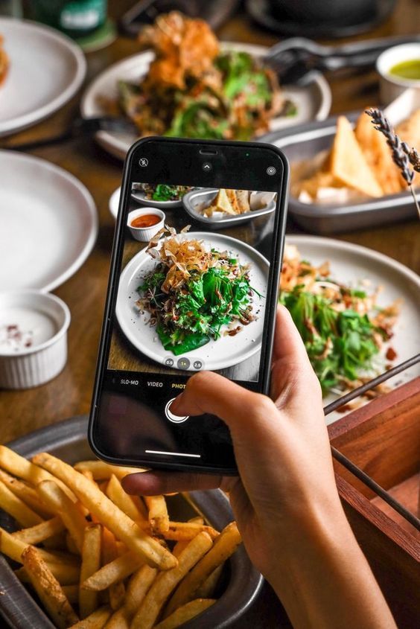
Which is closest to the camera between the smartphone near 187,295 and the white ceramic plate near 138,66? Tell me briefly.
The smartphone is closer.
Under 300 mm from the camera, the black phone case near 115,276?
No.
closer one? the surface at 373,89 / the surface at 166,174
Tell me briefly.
Going with the surface at 166,174.
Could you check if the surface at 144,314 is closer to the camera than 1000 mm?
Yes.
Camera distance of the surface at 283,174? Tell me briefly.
It's 565 mm away.
